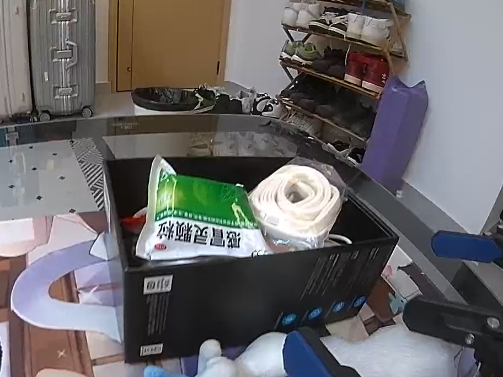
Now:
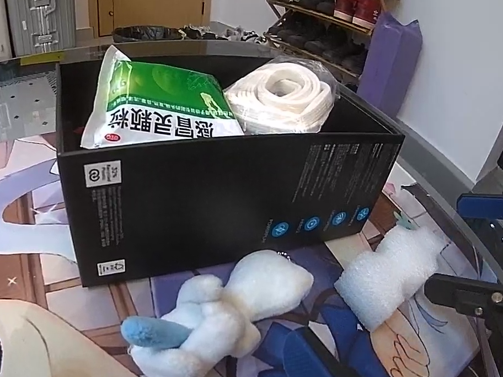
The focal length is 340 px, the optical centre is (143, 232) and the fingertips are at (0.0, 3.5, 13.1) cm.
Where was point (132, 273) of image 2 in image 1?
[167, 353]
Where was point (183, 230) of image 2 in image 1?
[212, 320]
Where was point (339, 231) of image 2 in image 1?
[338, 315]
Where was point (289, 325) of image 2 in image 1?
out of view
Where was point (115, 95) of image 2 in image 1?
[162, 206]
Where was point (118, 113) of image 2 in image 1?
[165, 225]
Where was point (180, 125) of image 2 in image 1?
[214, 236]
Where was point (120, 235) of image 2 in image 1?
[163, 326]
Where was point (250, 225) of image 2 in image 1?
[265, 317]
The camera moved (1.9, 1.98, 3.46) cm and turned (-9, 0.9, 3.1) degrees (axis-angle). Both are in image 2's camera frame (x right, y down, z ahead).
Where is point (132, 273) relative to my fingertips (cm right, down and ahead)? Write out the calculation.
In image 1: (167, 353)
Lens distortion: small
Corrected for the turn = (167, 353) rotated by (9, -0.9, -3.1) degrees = (166, 294)
Shift in x = 166 - 132 = 34 px
Pixels from centre = 166 - 143 = 23 px
Depth = (focal length · move right - pixels from centre · move ahead) / shift = (340 · 1.9 - 23 · 3.46) / 34 = (646 - 79.58) / 34 = 566.42 / 34 = 16.7 cm
Right of the camera = (x - centre x) · depth / focal length = (132 - 143) · 16.7 / 340 = -0.5 cm
Down from the camera = (y - centre y) · depth / focal length = (273 - 232) · 16.7 / 340 = 2.0 cm
Offset = (right, down, depth) - fingertips = (-0.5, 2.0, 16.7) - (0.0, 3.5, 13.1) = (-0.5, -1.5, 3.6) cm
Would the fingertips close on that exact spot? no
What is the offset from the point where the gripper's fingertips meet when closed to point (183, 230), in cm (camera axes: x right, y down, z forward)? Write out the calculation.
In image 1: (212, 320)
Lens distortion: too large to triangulate
Depth by eye ≈ 15.1 cm
Right of the camera = (x - centre x) · depth / focal length = (183 - 143) · 15.1 / 340 = 1.8 cm
Down from the camera = (y - centre y) · depth / focal length = (230 - 232) · 15.1 / 340 = -0.1 cm
Offset = (right, down, depth) - fingertips = (1.8, -0.1, 15.1) - (0.0, 3.5, 13.1) = (1.8, -3.6, 2.0) cm
Would the fingertips close on that exact spot? no
